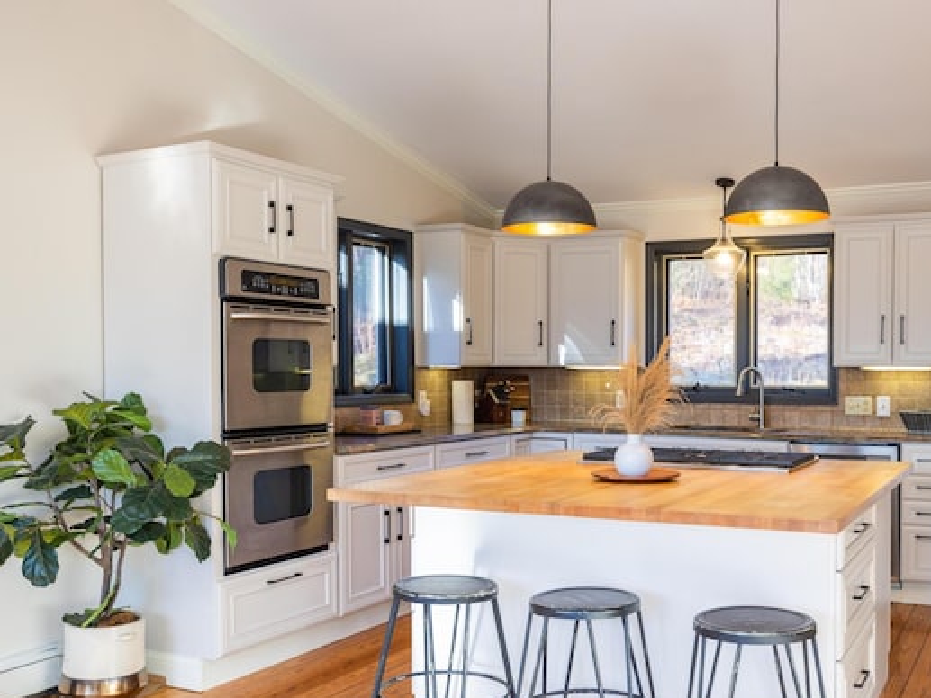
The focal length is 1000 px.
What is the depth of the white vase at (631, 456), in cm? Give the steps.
Opposite edges: (633, 434), (633, 478)
Real size ≈ 14.9 cm
Size in the image = 478 - 434 = 44 px
Distance = focal length · real size / size in the image = 1000 · 14.9 / 44 = 338.6 cm
